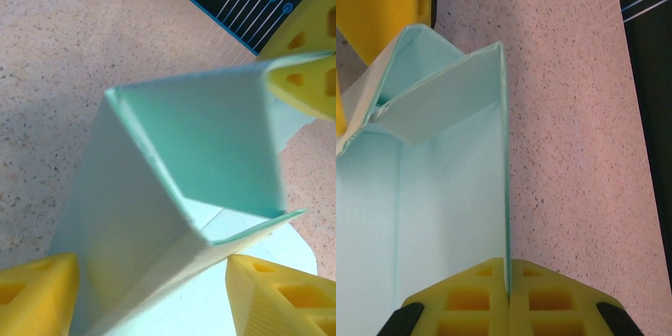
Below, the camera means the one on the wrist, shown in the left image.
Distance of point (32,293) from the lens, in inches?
The camera is 2.5 in from point (32,293).
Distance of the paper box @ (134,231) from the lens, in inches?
The camera is 2.6 in from the paper box @ (134,231).
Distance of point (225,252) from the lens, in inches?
The camera is 2.9 in from point (225,252).
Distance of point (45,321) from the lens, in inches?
The camera is 2.6 in from point (45,321).
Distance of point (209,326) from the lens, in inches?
The camera is 6.2 in from point (209,326).
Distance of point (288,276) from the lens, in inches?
The camera is 2.9 in from point (288,276).
